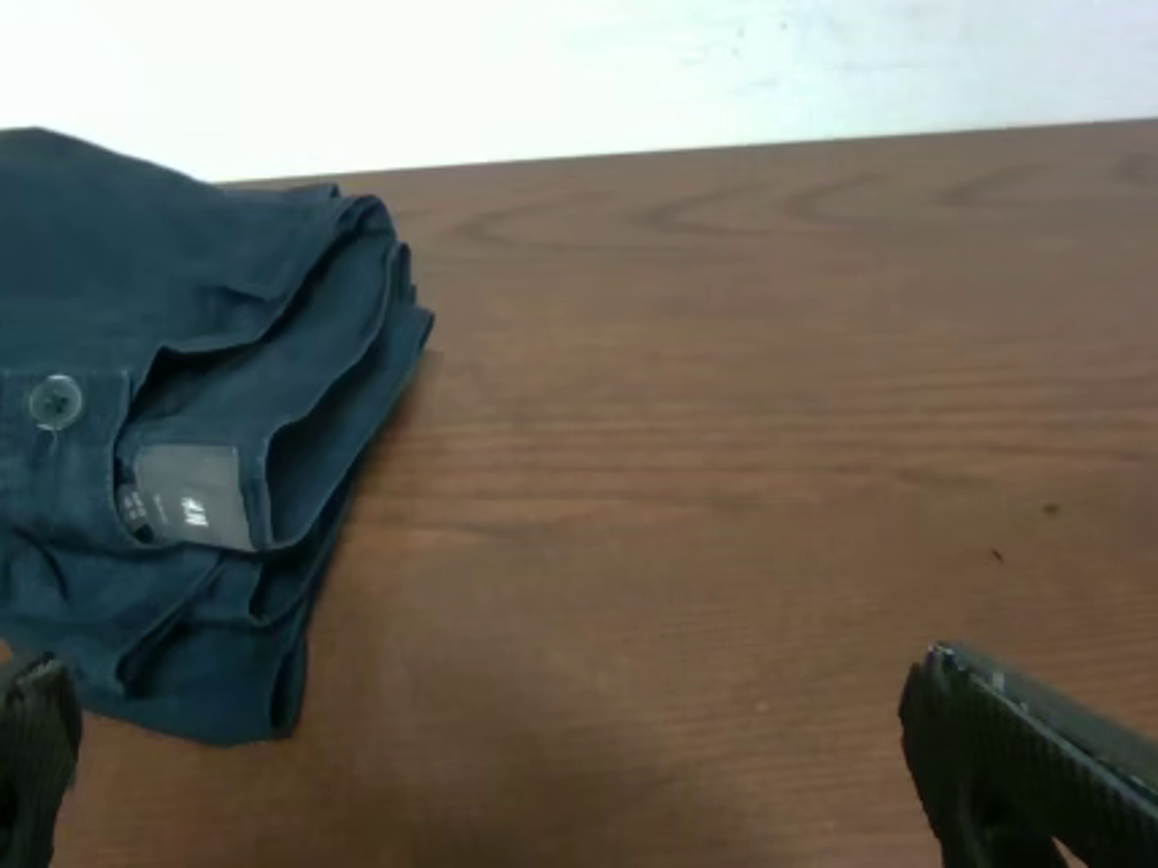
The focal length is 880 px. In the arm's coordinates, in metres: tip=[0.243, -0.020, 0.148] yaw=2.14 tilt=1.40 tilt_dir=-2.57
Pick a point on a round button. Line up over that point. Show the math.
Round button: pixel (50, 401)
Where the gripper would land: below the picture
Gap right in the picture ≈ -0.126 m
Gap up in the picture ≈ 0.140 m
Picture right, in the arm's axes = (cos(yaw), sin(yaw)) = (cos(2.14), sin(2.14)) = (-0.539, 0.842)
Picture up, in the arm's axes = (-sin(yaw), cos(yaw)) = (-0.842, -0.539)
Move = gap right × picture right + gap up × picture up = -0.126 × (-0.539, 0.842) + 0.140 × (-0.842, -0.539) = (-0.050, -0.182) m
Goal = tip + move = (0.243, -0.020) + (-0.050, -0.182) = (0.193, -0.202) m
Length of the move = √((-0.050)² + (-0.182)²) = 0.189 m
Lined up before the move (within 0.02 m)? 0.189 ≥ 0.02, so no
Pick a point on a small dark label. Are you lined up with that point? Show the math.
Small dark label: pixel (196, 496)
Where the gripper would land: below the picture
Gap right in the picture ≈ -0.082 m
Gap up in the picture ≈ 0.122 m
Picture right, in the arm's axes = (cos(yaw), sin(yaw)) = (cos(2.14), sin(2.14)) = (-0.539, 0.842)
Picture up, in the arm's axes = (-sin(yaw), cos(yaw)) = (-0.842, -0.539)
Move = gap right × picture right + gap up × picture up = -0.082 × (-0.539, 0.842) + 0.122 × (-0.842, -0.539) = (-0.059, -0.135) m
Goal = tip + move = (0.243, -0.020) + (-0.059, -0.135) = (0.184, -0.155) m
Length of the move = √((-0.059)² + (-0.135)²) = 0.147 m
Lined up (within 0.02 m)? 0.147 ≥ 0.02, so no
